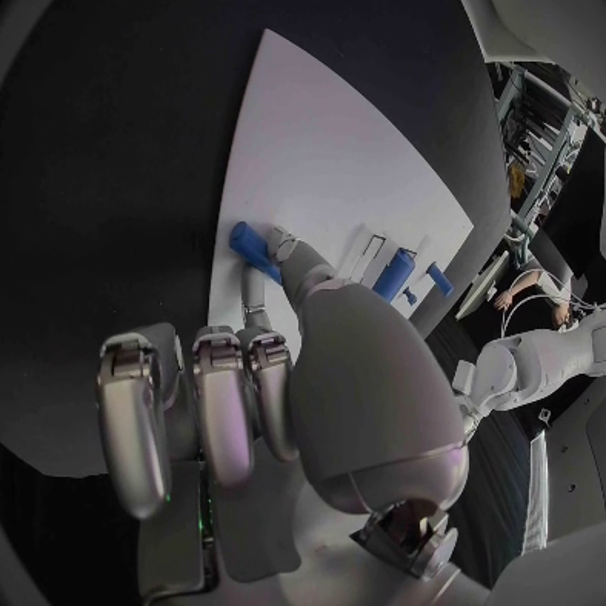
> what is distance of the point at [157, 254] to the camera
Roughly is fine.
Somewhere near 10 centimeters.
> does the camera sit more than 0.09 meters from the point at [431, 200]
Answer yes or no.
Yes.
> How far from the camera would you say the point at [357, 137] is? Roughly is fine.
Close to 11 centimeters.
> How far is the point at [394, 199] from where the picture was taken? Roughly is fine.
About 16 centimeters from the camera.
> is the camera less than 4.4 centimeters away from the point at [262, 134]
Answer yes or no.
No.
